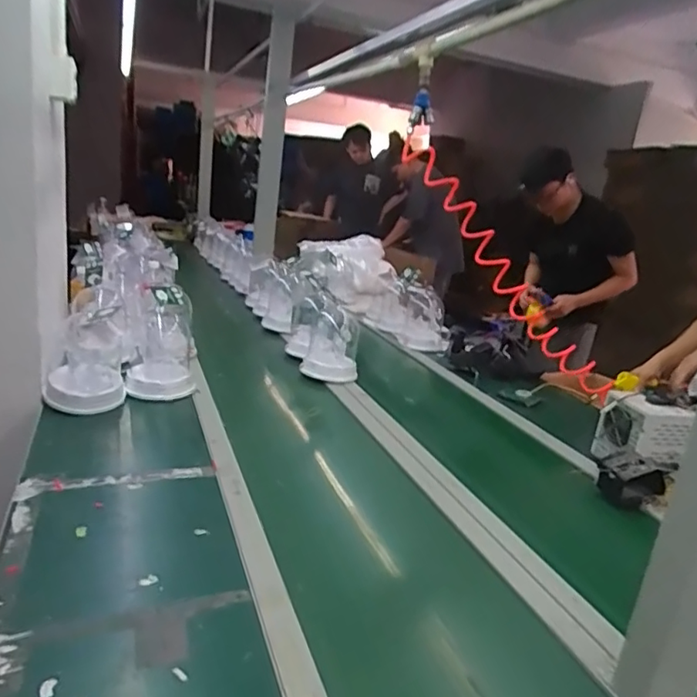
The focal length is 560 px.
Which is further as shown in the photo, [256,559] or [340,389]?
[340,389]

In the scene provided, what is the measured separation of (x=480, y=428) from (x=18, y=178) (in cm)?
136.8

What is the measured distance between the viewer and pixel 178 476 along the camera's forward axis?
37.01 inches

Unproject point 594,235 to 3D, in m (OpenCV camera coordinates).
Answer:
(0.913, -0.420, 2.100)

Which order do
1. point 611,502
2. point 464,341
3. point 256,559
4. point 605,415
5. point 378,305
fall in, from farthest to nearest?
point 378,305, point 464,341, point 605,415, point 611,502, point 256,559

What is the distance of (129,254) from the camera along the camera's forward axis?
205.2cm

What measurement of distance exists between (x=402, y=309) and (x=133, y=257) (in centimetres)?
99.4

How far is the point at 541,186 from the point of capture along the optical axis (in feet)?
6.636

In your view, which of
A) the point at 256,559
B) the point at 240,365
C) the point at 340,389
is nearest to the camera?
the point at 256,559

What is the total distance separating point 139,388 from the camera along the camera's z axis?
4.032 feet

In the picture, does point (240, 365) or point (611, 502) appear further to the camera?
point (240, 365)

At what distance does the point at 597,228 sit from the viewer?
2.078 meters

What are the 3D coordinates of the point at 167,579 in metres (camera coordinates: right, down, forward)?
(-0.227, 0.290, 0.710)

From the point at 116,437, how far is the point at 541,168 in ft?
5.401

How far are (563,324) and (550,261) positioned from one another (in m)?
0.260

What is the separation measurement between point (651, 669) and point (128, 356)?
1.304m

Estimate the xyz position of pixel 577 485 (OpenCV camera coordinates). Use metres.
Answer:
(0.451, 0.269, 1.110)

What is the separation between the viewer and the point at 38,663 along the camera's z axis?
567 mm

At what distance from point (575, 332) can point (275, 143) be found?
131.9cm

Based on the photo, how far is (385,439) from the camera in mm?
1260

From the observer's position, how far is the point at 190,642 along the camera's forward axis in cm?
61.7

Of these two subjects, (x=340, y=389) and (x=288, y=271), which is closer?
(x=340, y=389)

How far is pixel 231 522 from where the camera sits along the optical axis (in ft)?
2.694
